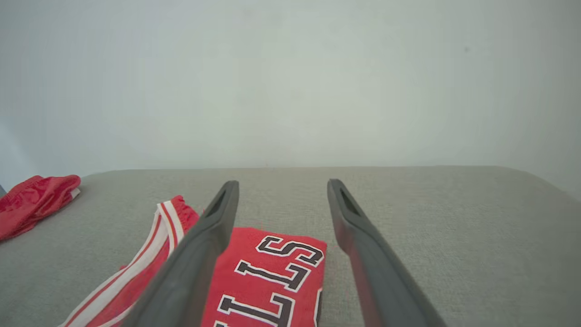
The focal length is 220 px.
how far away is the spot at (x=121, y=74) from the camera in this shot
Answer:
61.8 cm
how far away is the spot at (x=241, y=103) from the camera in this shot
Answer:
59.0 cm
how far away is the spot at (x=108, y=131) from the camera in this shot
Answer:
71.4 cm
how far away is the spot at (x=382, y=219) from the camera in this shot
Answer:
29.3 cm
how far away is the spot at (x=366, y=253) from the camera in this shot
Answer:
7.1 cm
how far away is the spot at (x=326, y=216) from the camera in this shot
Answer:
30.9 cm
